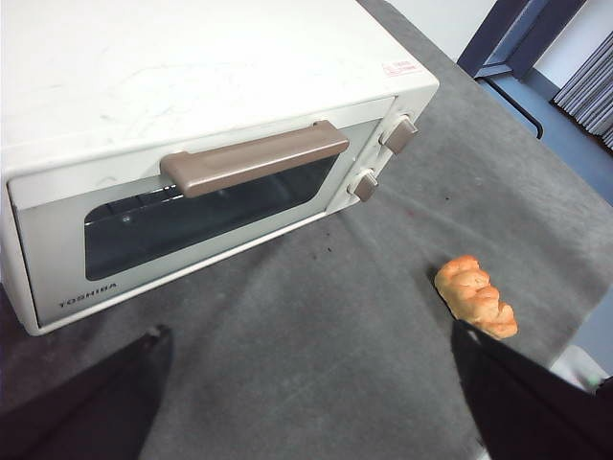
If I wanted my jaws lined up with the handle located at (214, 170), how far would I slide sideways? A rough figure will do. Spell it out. Left by six centimetres
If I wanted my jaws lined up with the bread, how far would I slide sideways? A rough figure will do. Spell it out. Right by eighteen centimetres
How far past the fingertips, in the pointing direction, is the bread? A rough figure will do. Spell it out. Thirty-two centimetres
